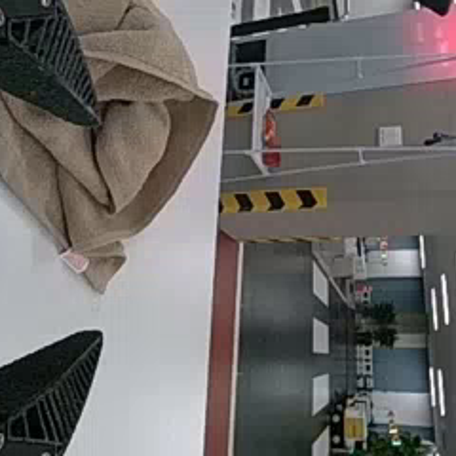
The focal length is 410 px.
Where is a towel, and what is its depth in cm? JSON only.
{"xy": [94, 179], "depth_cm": 36.2}
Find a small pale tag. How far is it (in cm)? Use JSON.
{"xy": [75, 261], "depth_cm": 36.7}
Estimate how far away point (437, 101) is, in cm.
232.0
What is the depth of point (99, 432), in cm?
39.7
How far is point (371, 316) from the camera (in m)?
13.91
